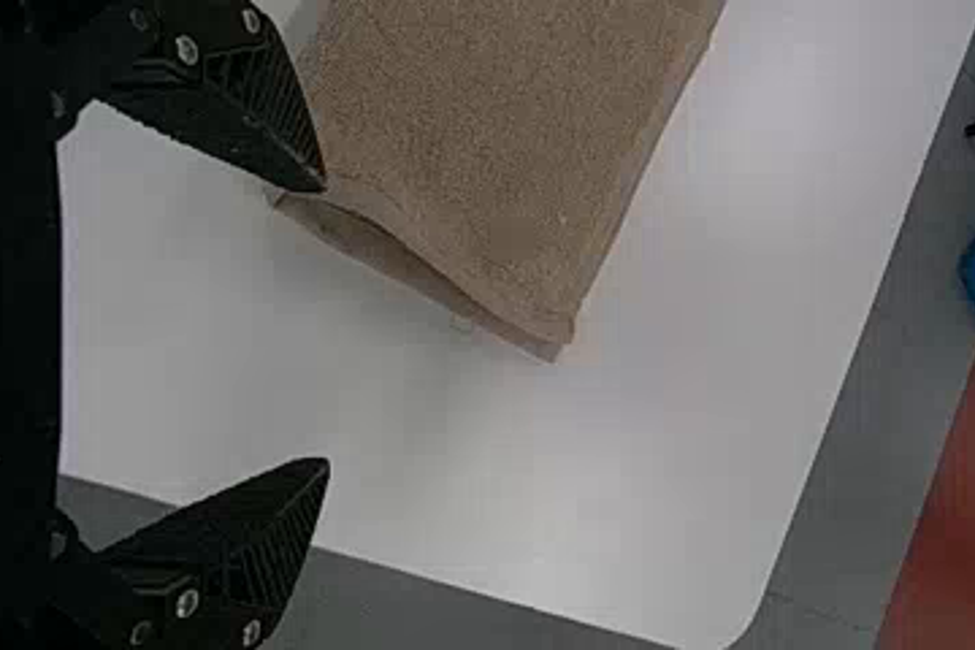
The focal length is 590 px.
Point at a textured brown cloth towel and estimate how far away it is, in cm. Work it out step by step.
Pixel: (494, 101)
Edges: (321, 35), (638, 182)
Apparent size = sqrt((638 - 321)^2 + (182 - 35)^2) = 349 px
Physical size: about 16.9 cm
Distance = focal length * physical size / apparent size = 590 * 16.9 / 349 = 28.6 cm
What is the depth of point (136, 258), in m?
0.229
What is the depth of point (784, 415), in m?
0.386
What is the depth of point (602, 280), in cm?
32.1
